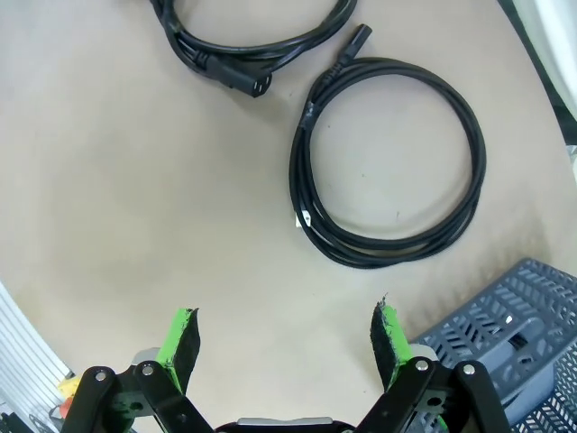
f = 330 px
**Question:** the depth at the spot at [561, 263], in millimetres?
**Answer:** Depth: 275 millimetres.

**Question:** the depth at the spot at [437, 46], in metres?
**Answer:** Roughly 0.224 metres from the viewpoint.

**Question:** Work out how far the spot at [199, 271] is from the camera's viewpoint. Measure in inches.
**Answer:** It's 10.5 inches away.

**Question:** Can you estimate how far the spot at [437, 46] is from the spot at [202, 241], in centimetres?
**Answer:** Estimated: 25.6 centimetres.

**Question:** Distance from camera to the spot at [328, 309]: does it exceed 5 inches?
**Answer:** Yes

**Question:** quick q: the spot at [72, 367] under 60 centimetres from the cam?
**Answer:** Yes

